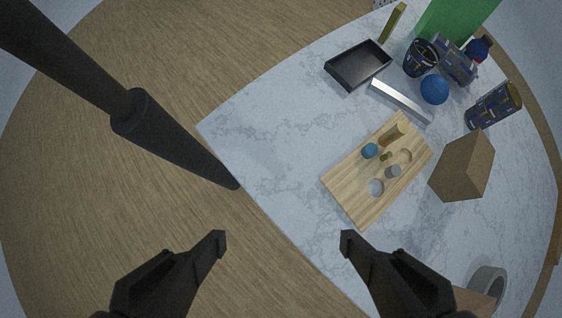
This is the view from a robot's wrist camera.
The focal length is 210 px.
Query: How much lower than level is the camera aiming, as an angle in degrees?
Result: 76°
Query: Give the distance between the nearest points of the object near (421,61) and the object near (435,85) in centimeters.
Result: 0.7 cm
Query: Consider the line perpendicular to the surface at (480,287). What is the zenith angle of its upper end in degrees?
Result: 90°
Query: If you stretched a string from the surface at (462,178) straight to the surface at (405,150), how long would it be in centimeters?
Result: 10.3 cm
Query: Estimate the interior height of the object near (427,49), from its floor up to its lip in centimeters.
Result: 5.7 cm
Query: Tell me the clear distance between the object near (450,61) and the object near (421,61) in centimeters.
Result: 3.9 cm
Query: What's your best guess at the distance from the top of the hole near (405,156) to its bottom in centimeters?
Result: 0.6 cm
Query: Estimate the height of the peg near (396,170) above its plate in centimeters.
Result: 1.9 cm
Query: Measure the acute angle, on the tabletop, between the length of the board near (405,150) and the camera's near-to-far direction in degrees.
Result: 49°
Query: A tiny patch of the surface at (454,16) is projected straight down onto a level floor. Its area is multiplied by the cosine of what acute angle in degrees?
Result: 90°
